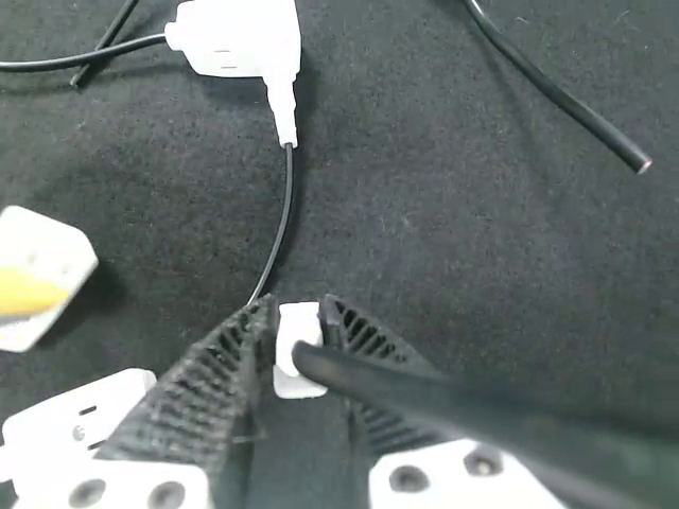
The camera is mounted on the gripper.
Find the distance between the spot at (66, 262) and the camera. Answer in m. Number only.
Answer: 0.177
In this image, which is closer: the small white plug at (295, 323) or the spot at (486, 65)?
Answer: small white plug at (295, 323)
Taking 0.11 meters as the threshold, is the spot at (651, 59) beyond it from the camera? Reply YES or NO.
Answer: YES
